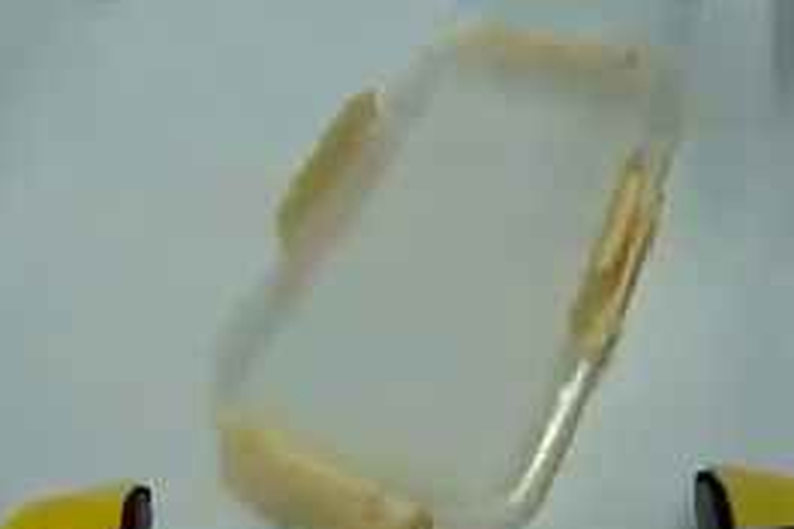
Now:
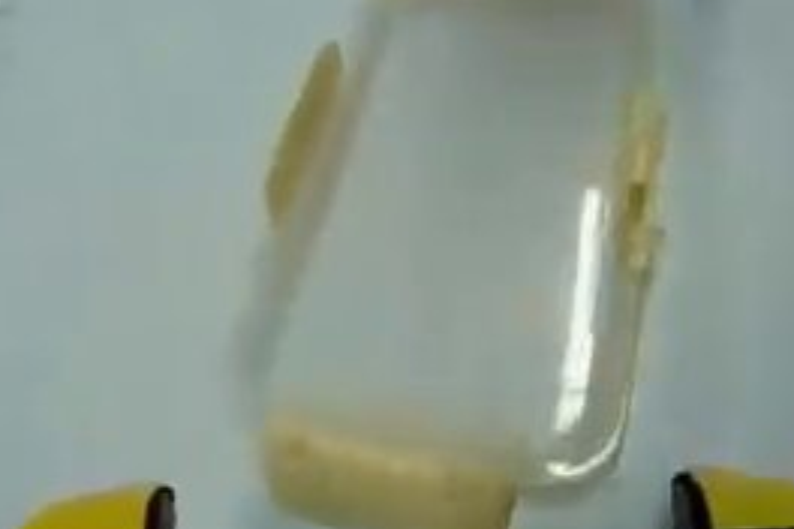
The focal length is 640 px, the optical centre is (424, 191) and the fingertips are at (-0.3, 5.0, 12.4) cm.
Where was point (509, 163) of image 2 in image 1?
[507, 229]
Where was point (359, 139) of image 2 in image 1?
[381, 183]
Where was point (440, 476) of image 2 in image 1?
[369, 494]
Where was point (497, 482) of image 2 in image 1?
[416, 508]
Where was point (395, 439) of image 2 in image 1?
[340, 455]
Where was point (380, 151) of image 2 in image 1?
[396, 197]
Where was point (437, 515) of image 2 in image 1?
out of view
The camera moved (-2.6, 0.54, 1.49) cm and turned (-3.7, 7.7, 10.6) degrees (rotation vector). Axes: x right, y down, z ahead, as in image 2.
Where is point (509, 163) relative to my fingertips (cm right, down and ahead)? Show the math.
Same point in image 1: (507, 229)
Lens distortion: small
Without the rotation = (507, 229) rotated by (3.7, -7.7, -10.6) degrees = (423, 180)
Disparity in x = 423 − 509 = -86 px
Pixels from centre = 423 − 424 = -1 px
Depth = (focal length × move right − pixels from centre × move ahead) / disparity = (640 × (-2.6) − (-1) × 1.49) / (-86) = (-1664 − (-1.49)) / (-86) = -1662.51 / (-86) = 19.3 cm
Right of the camera = (x − centre x) × depth / focal length = (509 − 424) × 19.3 / 640 = 2.6 cm
Down from the camera = (y − centre y) × depth / focal length = (163 − 191) × 19.3 / 640 = -0.8 cm
From the fingertips = (right, down, depth) − fingertips = (2.6, -0.8, 19.3) − (-0.3, 5.0, 12.4) = (2.9, -5.8, 6.9) cm
Would closing now pinch that exact spot? no
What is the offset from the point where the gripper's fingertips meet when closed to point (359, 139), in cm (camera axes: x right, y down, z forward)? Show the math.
Same point in image 1: (381, 183)
Lens distortion: small
Without the rotation = (381, 183) rotated by (3.7, -7.7, -10.6) degrees = (289, 158)
Disparity in x = 289 − 359 = -70 px
Pixels from centre = 289 − 424 = -135 px
Depth = (focal length × move right − pixels from centre × move ahead) / disparity = (640 × (-2.6) − (-135) × 1.49) / (-70) = (-1664 − (-201.15)) / (-70) = -1462.85 / (-70) = 20.9 cm
Right of the camera = (x − centre x) × depth / focal length = (359 − 424) × 20.9 / 640 = -2.1 cm
Down from the camera = (y − centre y) × depth / focal length = (139 − 191) × 20.9 / 640 = -1.7 cm
From the fingertips = (right, down, depth) − fingertips = (-2.1, -1.7, 20.9) − (-0.3, 5.0, 12.4) = (-1.8, -6.7, 8.5) cm
Would closing now pinch that exact spot? no
